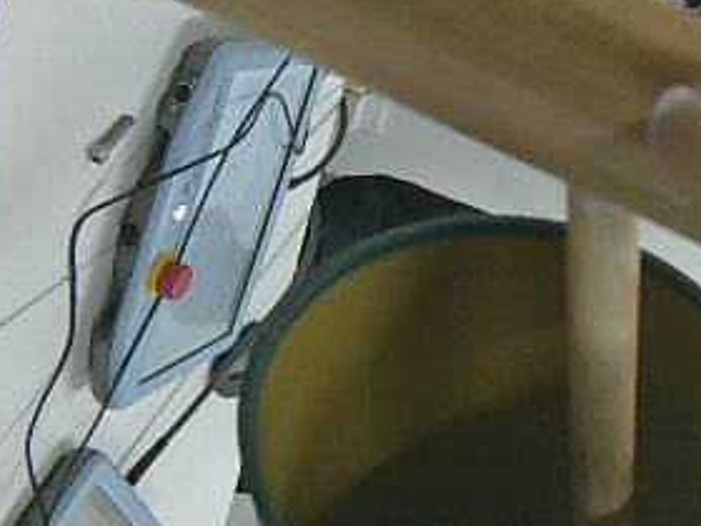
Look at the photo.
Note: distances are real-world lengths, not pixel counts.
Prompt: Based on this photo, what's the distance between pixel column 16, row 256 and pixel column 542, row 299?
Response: approximately 598 mm

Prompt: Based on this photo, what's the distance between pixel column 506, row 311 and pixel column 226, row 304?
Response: approximately 850 mm

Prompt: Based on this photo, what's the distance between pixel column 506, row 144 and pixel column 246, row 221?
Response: approximately 861 mm

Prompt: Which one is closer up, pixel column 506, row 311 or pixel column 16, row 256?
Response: pixel column 506, row 311

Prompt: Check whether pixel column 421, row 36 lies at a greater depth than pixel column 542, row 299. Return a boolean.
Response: false

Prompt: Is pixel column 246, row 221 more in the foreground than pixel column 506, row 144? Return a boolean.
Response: false

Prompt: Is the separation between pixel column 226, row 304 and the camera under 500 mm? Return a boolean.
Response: false

